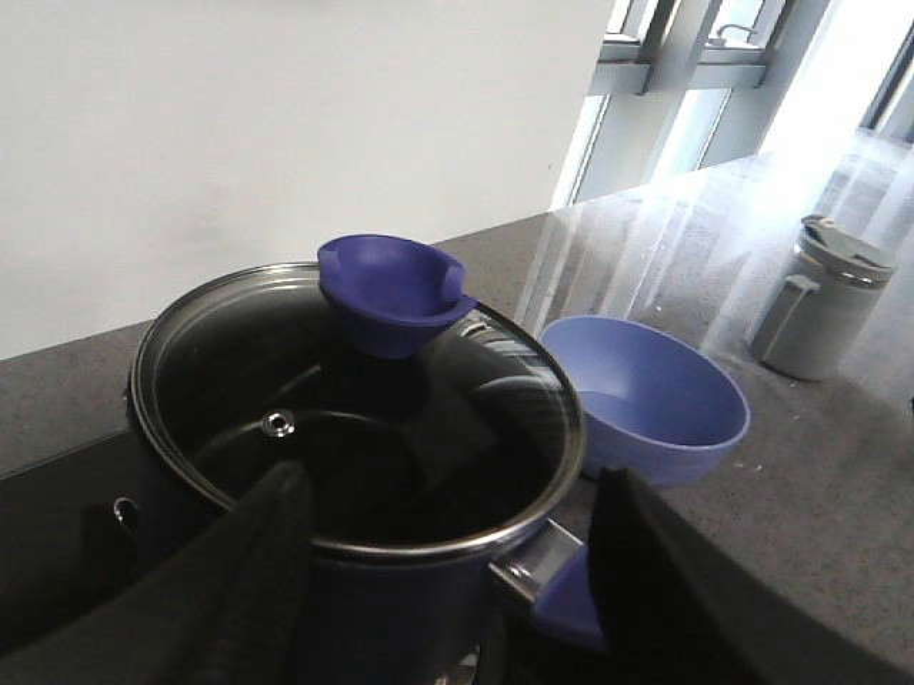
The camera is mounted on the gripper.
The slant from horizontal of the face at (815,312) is 86 degrees.
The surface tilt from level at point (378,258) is 33 degrees.
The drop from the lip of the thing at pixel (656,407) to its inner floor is 2.4 inches.
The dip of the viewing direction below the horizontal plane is 33 degrees.
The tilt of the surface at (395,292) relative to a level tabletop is 14 degrees.
